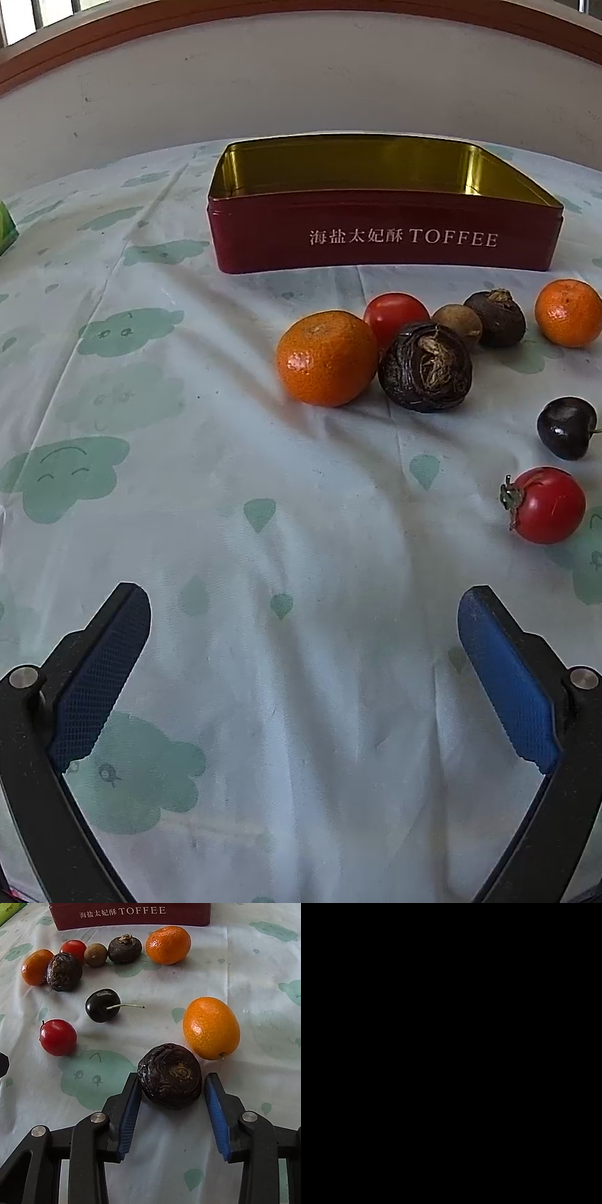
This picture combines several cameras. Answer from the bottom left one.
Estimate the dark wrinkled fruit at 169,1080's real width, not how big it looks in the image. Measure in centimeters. 3.4 cm
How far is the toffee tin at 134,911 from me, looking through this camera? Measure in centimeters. 22.7 cm
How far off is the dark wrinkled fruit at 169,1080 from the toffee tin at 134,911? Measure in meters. 0.219 m
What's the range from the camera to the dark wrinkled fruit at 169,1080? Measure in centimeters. 10.3 cm
